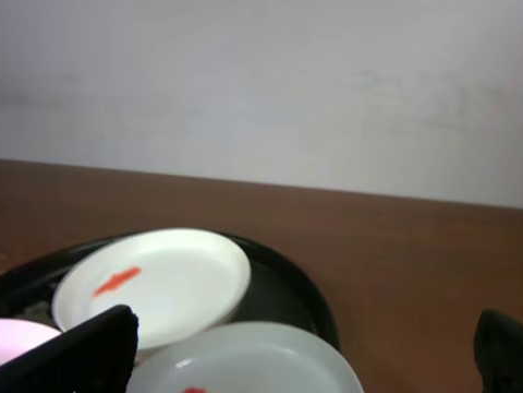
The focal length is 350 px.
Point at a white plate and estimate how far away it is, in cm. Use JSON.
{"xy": [253, 356], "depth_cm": 29.2}
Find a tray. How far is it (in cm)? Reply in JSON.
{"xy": [283, 300], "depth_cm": 37.2}
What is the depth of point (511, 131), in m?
0.565
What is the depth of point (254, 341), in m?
0.299
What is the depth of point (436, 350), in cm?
32.4
